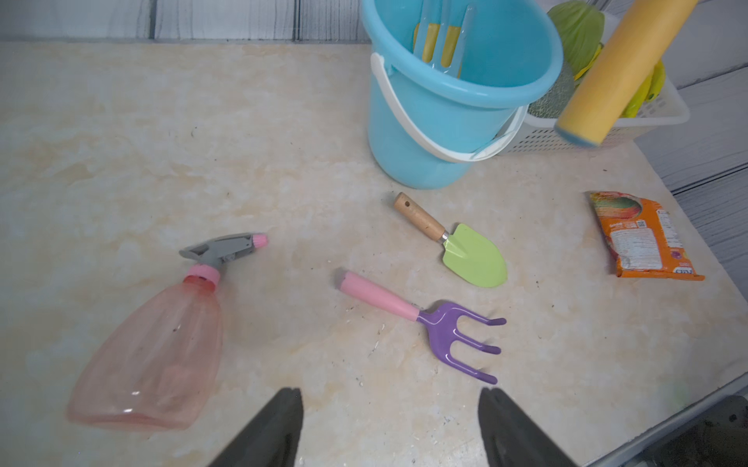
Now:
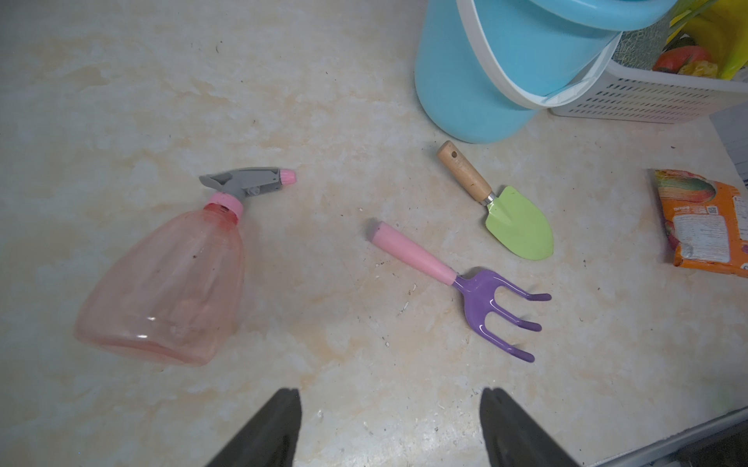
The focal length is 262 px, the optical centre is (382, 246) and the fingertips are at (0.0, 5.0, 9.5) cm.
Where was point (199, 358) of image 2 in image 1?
[182, 422]
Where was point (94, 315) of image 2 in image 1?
[85, 396]
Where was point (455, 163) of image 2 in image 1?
[409, 211]
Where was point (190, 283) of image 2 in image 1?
[171, 354]
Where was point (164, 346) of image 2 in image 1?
[149, 416]
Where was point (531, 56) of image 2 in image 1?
[452, 127]
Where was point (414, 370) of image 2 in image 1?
[388, 406]
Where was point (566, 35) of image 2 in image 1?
[476, 111]
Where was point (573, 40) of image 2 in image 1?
[482, 113]
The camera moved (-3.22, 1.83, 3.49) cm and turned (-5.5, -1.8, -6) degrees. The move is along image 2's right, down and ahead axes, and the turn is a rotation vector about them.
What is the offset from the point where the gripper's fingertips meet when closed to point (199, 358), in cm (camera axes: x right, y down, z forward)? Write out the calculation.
In image 1: (182, 422)
Lens distortion: small
With the camera's turn undone = (182, 422) rotated by (5.5, 1.8, 6) degrees = (190, 365)
Shift in x = 190 - 199 = -9 px, too small to triangulate
Depth ~ 18.7 cm
Right of the camera ~ -13.1 cm
Down from the camera ~ 7.5 cm
Offset = (right, down, depth) - fingertips = (-13.1, 7.5, 18.7) - (0.0, 5.0, 9.5) = (-13.1, 2.5, 9.2) cm
Would the fingertips close on that exact spot? no
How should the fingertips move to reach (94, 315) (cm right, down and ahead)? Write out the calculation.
In image 1: (85, 396)
Lens distortion: small, but non-square pixels can throw off triangulation
Depth ~ 16.0 cm
Right of the camera ~ -17.7 cm
Down from the camera ~ 3.9 cm
Offset = (right, down, depth) - fingertips = (-17.7, 3.9, 16.0) - (0.0, 5.0, 9.5) = (-17.7, -1.1, 6.5) cm
Would the fingertips close on that exact spot? no
